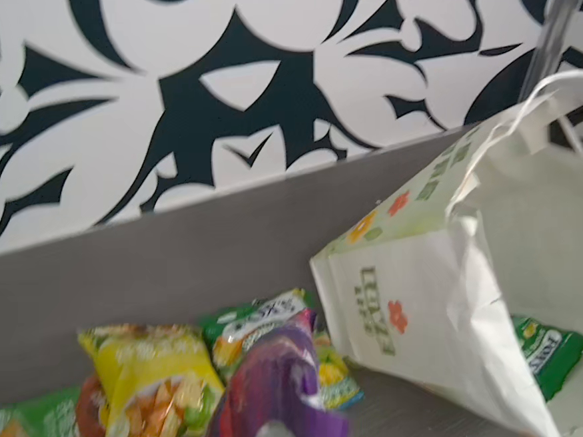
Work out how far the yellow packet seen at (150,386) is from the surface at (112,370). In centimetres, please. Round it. 4 cm
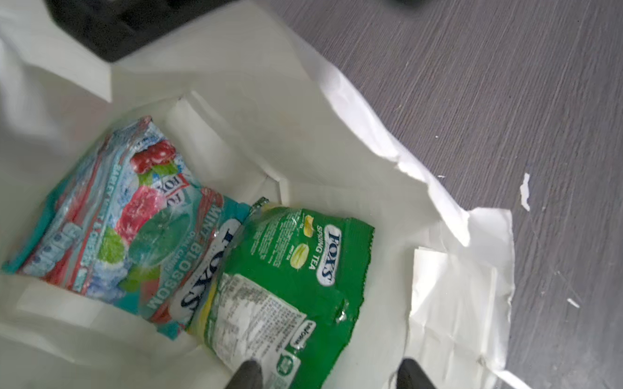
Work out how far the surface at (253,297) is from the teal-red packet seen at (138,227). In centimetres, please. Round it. 8 cm
